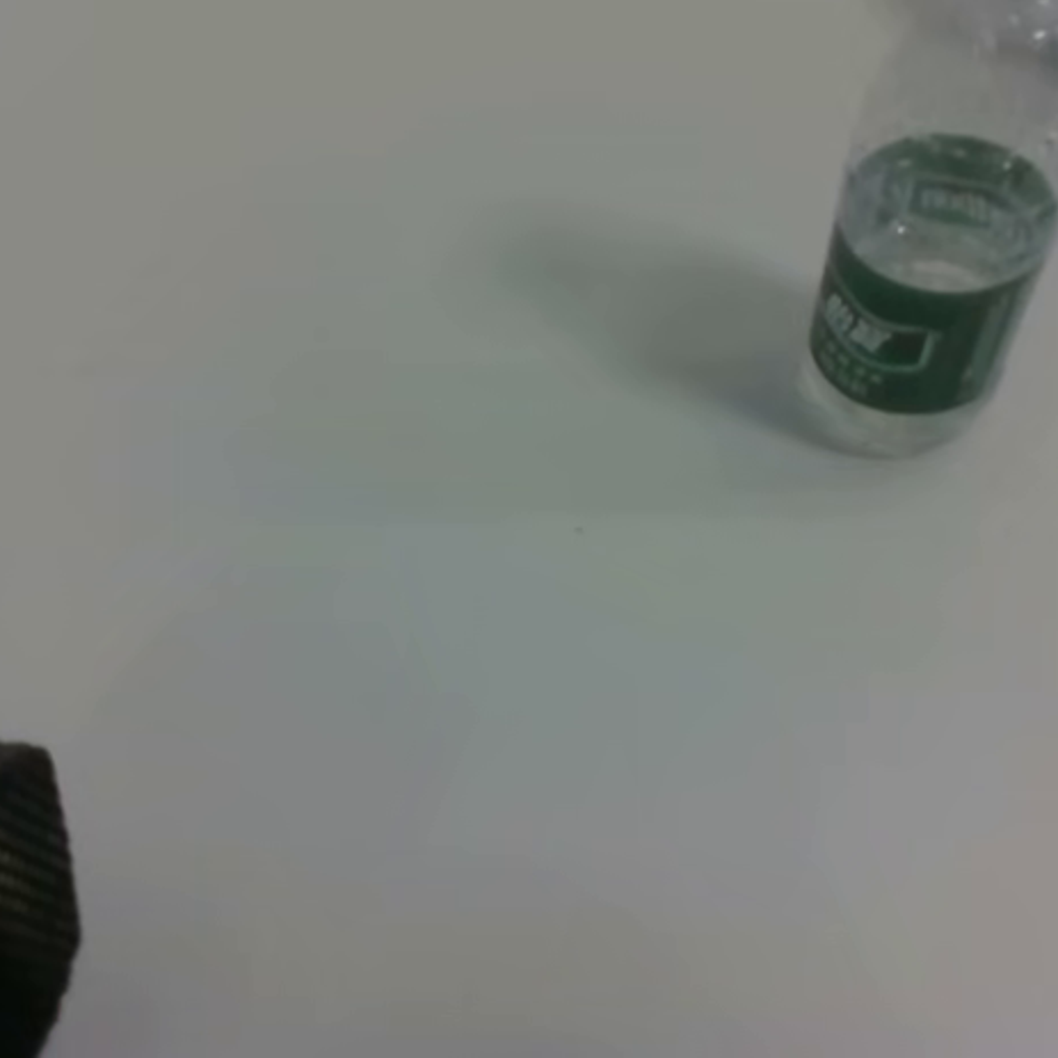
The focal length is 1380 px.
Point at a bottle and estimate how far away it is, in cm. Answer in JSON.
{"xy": [967, 165], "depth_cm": 33.8}
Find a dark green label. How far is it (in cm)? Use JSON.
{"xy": [956, 211], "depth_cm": 34.6}
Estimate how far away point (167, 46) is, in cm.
53.2
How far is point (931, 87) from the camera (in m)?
0.330
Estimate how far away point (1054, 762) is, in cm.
35.3
